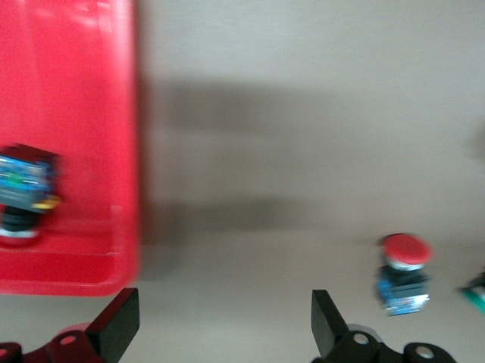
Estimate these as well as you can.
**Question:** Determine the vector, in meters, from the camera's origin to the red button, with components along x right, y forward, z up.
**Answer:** 0.153, 0.277, -0.061

